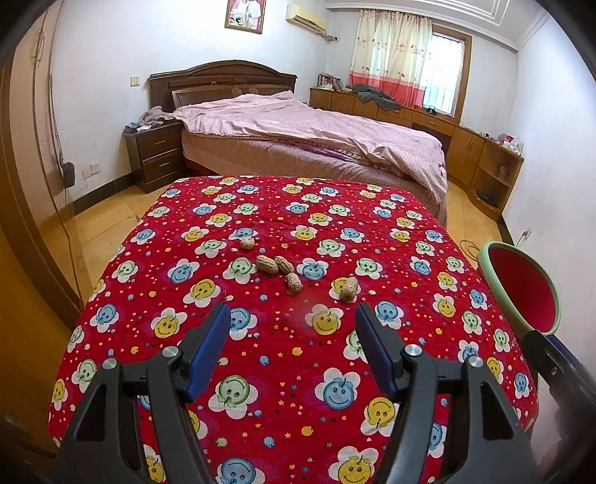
Work out how far the pink cover at [309, 138] is from the camera's viewpoint. Use inches. No need to be exact.
42in, roughly.
How far is it from the red flower-print tablecloth at [261, 372] over to the pink cover at [309, 138] in inches? No need to be exact.
It comes to 44in.
Would you say the red flower-print tablecloth at [261, 372] is behind the nightstand at [157, 155], depth-wise, from the camera's view?
No.
Need depth of point [351, 86] from the camera. Use inches. No need to be exact.
About 116in.
Ranking point [282, 109] and point [336, 57] by distance from the camera, which comes out farther?
It's point [336, 57].
